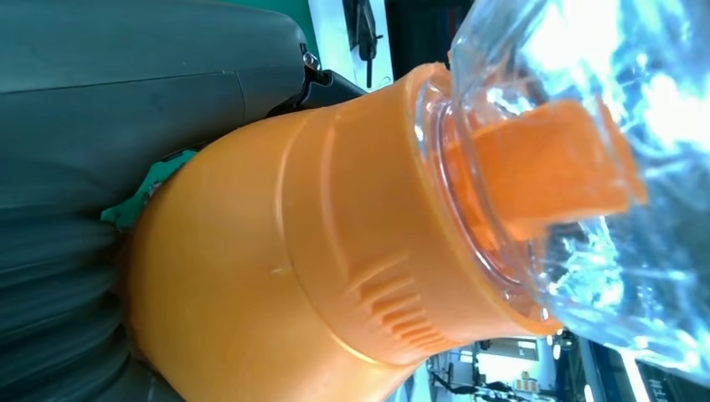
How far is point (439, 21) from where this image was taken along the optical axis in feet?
5.99

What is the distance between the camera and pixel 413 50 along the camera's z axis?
73.13 inches

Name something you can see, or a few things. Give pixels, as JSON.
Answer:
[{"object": "orange bottle", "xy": [318, 277]}]
